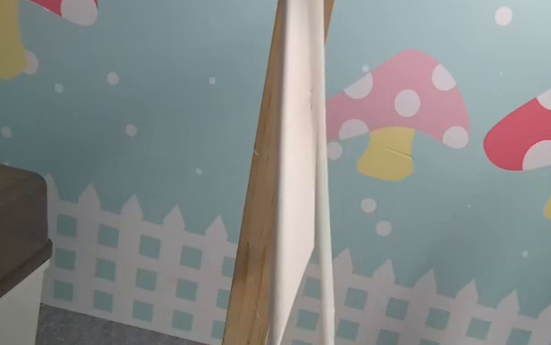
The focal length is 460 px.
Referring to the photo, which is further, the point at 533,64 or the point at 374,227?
the point at 374,227

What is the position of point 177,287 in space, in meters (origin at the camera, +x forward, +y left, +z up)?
(0.684, 0.138, -0.156)

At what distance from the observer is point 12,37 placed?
2.061ft

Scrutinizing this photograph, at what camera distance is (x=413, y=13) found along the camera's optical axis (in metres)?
0.534

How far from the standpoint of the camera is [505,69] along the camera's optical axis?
0.533 meters

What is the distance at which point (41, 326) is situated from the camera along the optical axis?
2.026ft

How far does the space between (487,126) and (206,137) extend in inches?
14.28

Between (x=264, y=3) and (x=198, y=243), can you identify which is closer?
(x=264, y=3)

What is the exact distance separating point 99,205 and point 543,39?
0.614m

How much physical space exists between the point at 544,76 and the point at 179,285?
0.556m

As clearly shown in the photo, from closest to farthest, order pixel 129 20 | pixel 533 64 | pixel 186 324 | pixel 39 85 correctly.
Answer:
pixel 533 64, pixel 129 20, pixel 39 85, pixel 186 324

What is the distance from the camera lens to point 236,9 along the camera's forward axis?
0.571m

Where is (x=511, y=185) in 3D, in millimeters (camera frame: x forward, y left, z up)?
(567, -309, -15)

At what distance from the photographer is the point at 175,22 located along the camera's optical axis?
0.588 m

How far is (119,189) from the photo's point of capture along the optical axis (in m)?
0.659

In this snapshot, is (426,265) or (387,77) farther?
(426,265)

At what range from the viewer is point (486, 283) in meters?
0.607

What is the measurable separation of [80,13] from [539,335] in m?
0.739

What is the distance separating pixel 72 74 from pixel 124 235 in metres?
0.213

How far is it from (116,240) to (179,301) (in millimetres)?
122

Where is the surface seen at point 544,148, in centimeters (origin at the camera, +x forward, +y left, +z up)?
(54.9, -34.4, 2.8)

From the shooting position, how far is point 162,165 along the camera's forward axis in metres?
0.640

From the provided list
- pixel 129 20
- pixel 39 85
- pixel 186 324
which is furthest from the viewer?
pixel 186 324
